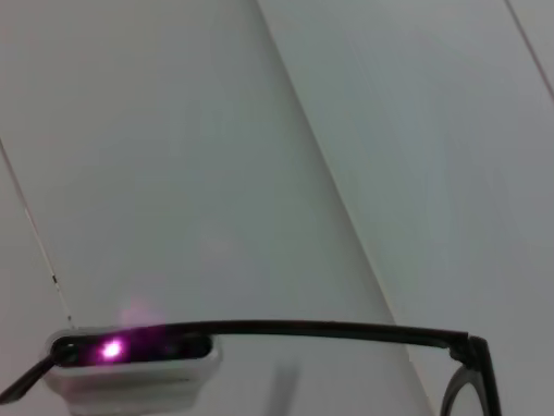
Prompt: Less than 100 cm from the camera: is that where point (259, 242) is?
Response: Yes.

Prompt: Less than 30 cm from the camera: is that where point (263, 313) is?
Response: No.

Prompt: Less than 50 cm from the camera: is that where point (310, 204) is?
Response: No.

